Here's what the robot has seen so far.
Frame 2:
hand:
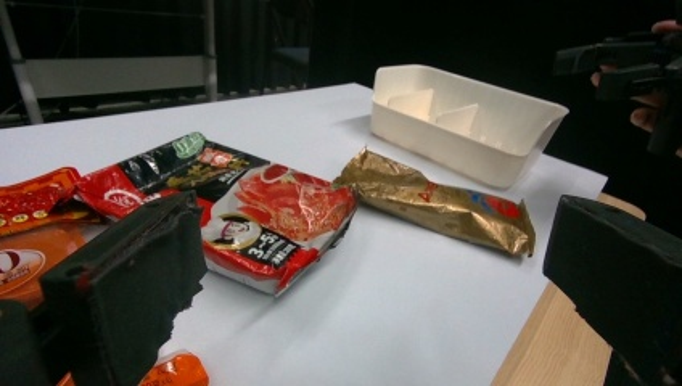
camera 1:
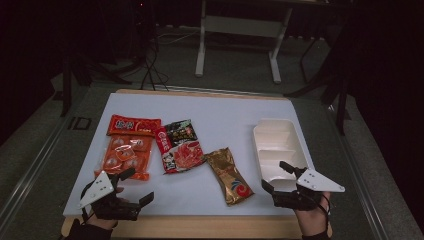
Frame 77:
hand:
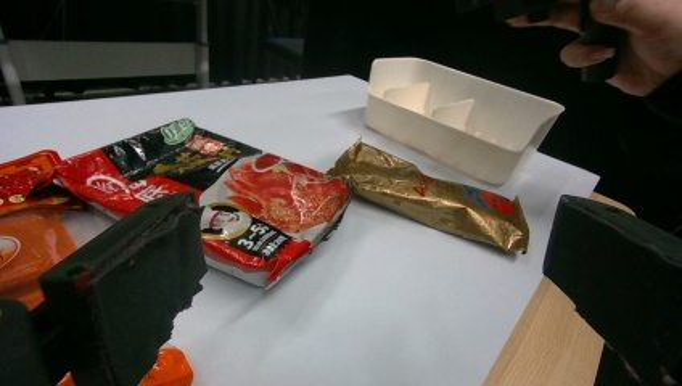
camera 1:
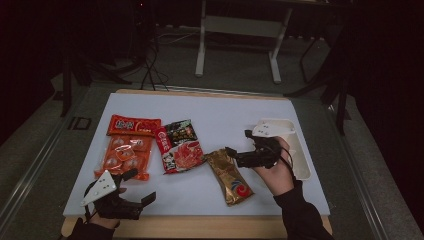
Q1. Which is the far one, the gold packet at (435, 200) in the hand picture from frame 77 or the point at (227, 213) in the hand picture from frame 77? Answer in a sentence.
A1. Given the gold packet at (435, 200) in the hand picture from frame 77 and the point at (227, 213) in the hand picture from frame 77, the farther one from the lens is the gold packet at (435, 200) in the hand picture from frame 77.

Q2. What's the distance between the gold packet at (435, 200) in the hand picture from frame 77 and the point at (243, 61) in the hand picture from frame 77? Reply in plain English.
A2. Straight-line distance, the gold packet at (435, 200) in the hand picture from frame 77 to the point at (243, 61) in the hand picture from frame 77: 261.5 centimeters.

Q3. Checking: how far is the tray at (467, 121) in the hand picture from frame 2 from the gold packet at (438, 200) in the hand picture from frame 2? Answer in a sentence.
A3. The tray at (467, 121) in the hand picture from frame 2 and the gold packet at (438, 200) in the hand picture from frame 2 sit about 23.6 centimeters from each other.

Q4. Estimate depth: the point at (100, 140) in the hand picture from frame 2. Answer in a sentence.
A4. From the lens, the point at (100, 140) in the hand picture from frame 2 is about 38.3 centimeters away.

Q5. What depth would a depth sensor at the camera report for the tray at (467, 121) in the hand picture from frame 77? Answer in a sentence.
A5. The distance between the lens and the tray at (467, 121) in the hand picture from frame 77 is 52.7 centimeters.

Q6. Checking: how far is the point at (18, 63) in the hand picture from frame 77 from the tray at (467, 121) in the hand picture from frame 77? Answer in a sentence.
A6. The Euclidean distance from the point at (18, 63) in the hand picture from frame 77 to the tray at (467, 121) in the hand picture from frame 77 measures 165.6 centimeters.

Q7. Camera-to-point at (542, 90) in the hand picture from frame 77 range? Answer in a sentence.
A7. The z-distance from the camera to the point at (542, 90) in the hand picture from frame 77 is 72.7 centimeters.

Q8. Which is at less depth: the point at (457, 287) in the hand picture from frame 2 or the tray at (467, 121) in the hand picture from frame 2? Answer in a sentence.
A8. The nearer to the camera, of the point at (457, 287) in the hand picture from frame 2 and the tray at (467, 121) in the hand picture from frame 2, is the point at (457, 287) in the hand picture from frame 2.

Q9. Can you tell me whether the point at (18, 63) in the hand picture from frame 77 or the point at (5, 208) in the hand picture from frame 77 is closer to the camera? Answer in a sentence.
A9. Of the point at (18, 63) in the hand picture from frame 77 and the point at (5, 208) in the hand picture from frame 77, nearest the camera position is the point at (5, 208) in the hand picture from frame 77.

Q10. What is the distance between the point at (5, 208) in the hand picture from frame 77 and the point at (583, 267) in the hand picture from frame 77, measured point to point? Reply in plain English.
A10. Straight-line distance, the point at (5, 208) in the hand picture from frame 77 to the point at (583, 267) in the hand picture from frame 77: 31.7 centimeters.

